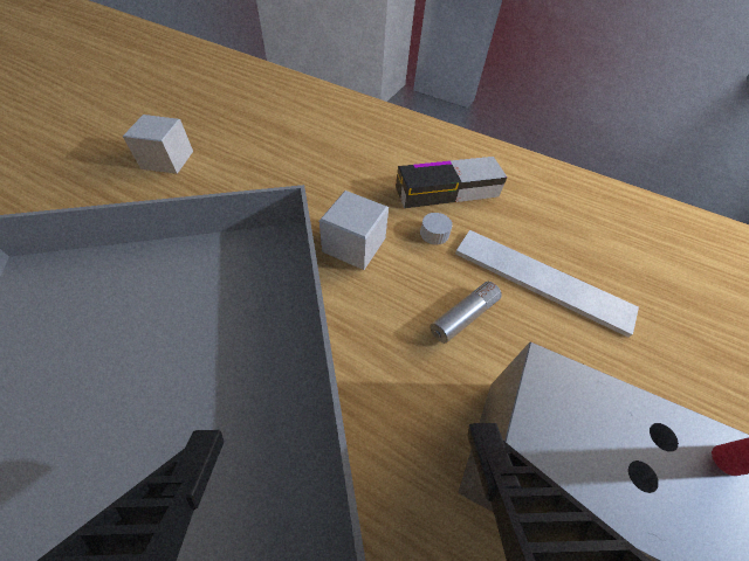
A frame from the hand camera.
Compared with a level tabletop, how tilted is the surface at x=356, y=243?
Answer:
about 90°
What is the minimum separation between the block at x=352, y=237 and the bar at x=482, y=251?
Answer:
about 5.1 cm
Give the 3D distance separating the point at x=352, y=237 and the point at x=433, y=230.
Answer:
about 6.4 cm
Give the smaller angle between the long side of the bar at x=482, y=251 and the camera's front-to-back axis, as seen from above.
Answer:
about 62°
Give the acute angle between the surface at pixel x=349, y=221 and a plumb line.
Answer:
about 90°
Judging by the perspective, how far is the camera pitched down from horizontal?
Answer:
about 54°
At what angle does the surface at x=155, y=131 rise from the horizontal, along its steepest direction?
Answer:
about 0°
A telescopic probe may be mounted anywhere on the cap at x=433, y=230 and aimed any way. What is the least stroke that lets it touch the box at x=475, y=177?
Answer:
about 1.9 cm
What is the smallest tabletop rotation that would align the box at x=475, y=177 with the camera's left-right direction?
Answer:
about 13°
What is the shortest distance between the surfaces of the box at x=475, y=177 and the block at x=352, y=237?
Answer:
about 3.6 cm
